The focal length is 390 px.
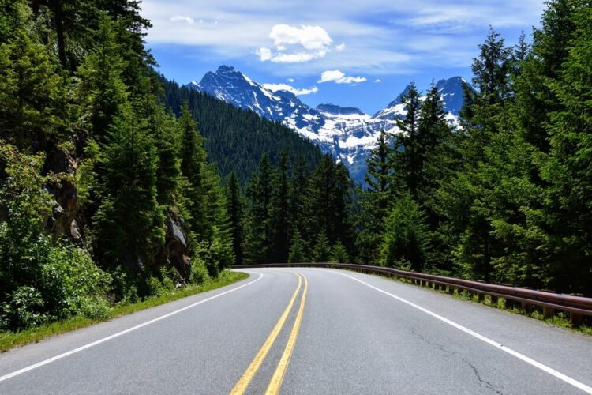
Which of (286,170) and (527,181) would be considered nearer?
(527,181)

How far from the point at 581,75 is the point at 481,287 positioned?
25.7ft

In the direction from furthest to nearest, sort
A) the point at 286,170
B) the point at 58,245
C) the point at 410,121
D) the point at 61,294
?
the point at 286,170 → the point at 410,121 → the point at 58,245 → the point at 61,294

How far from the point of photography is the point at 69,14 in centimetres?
2214

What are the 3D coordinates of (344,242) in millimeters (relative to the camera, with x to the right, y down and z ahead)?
(9241, 8640, 74125)

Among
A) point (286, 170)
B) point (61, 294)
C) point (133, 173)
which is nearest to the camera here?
point (61, 294)

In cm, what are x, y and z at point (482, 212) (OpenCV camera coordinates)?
(971, 76, 2025)

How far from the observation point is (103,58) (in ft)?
66.8

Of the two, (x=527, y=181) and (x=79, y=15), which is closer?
(x=527, y=181)

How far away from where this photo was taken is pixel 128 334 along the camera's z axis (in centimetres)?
835

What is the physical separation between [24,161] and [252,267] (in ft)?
195

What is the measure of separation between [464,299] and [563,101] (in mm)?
7912

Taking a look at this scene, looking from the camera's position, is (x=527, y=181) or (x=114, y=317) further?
(x=527, y=181)

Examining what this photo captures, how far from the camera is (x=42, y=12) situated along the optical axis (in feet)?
77.8

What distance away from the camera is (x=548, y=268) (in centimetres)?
1422

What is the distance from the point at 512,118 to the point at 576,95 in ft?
19.4

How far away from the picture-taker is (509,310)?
12203 mm

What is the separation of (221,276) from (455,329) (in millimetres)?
30975

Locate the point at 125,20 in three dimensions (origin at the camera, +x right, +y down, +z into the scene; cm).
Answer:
(-1234, -1280, 2812)

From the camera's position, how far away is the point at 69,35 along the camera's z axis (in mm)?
24000

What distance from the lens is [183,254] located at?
91.6ft

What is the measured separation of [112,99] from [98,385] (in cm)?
1870

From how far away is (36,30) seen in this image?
19.0 meters
